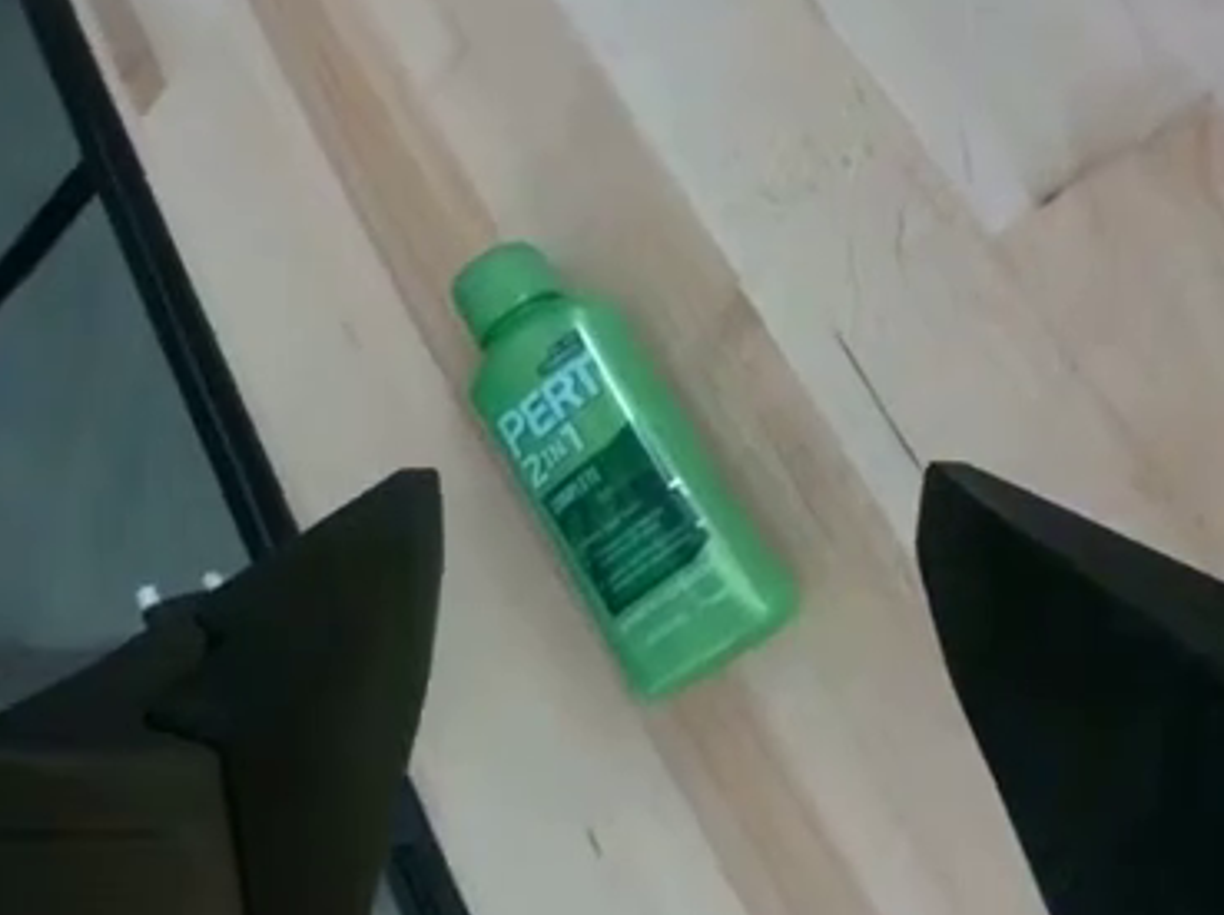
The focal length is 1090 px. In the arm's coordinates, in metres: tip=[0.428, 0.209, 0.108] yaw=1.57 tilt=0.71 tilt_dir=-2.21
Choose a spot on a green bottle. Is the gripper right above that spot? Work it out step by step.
Green bottle: at (684, 585)
Going straight down, the gripper lands at: (995, 463)
Error right in the image ≈ -0.050 m
Error up in the image ≈ -0.023 m
Image right, in the arm's axes = (cos(yaw), sin(yaw)) = (cos(1.57), sin(1.57)) = (0.001, 1.000)
Image up, in the arm's axes = (-sin(yaw), cos(yaw)) = (-1.000, 0.001)
Move = error right × image right + error up × image up = -0.050 × (0.001, 1.000) + (-0.023) × (-1.000, 0.001) = (0.023, -0.050) m
Target = tip + move = (0.428, 0.209) + (0.023, -0.050) = (0.451, 0.159) m
Distance to move = √(0.023² + (-0.050)²) = 0.055 m
Lined up (within 0.02 m)? 0.055 ≥ 0.02, so no
